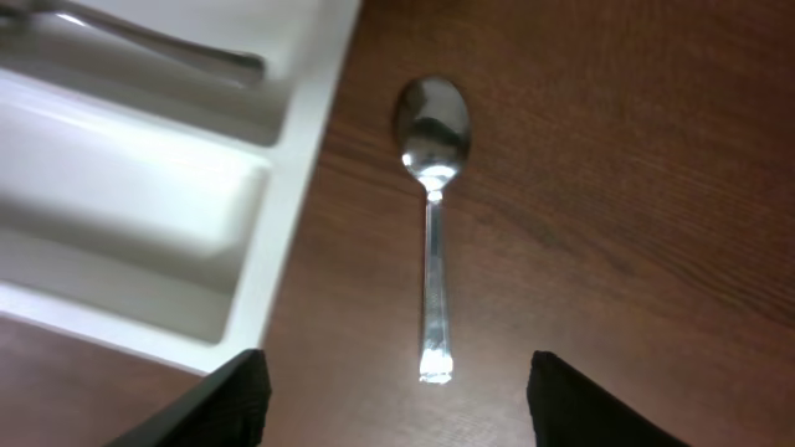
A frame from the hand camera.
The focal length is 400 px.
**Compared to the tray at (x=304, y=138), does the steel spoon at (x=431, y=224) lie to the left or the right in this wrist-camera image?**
right

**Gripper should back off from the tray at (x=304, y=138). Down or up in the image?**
down

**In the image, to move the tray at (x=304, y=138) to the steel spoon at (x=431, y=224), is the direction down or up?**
down

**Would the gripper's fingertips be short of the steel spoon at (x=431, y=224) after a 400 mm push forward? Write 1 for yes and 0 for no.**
0

